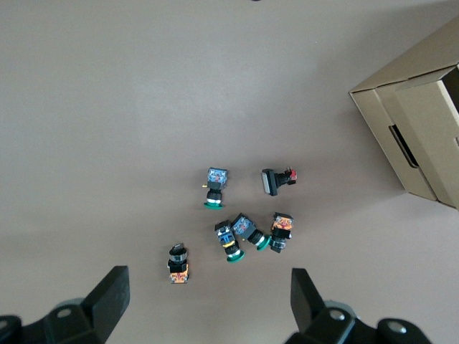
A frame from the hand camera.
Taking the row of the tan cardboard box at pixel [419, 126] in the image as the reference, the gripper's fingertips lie below it.
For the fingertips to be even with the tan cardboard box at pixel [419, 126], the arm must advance 0.247 m.
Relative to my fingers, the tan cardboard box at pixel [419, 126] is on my right.
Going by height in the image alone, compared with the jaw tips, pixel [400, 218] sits higher.
